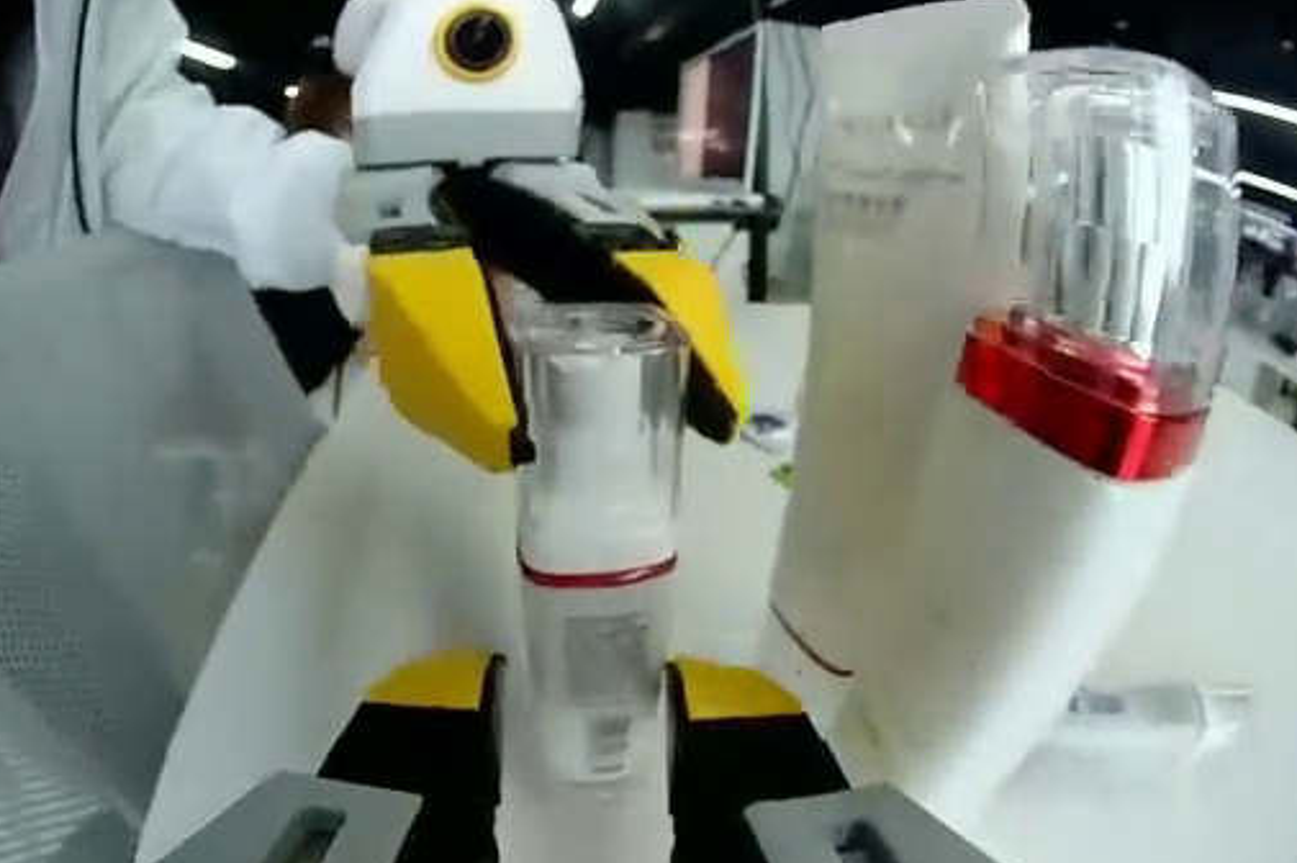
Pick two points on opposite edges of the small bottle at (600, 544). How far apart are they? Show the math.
Real size ≈ 2.6 cm
Endpoints: (520, 544), (676, 544)
Size in the image = 676 - 520 = 156 px
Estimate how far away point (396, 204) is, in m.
0.137
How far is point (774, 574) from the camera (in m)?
0.147
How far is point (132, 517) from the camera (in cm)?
18.7
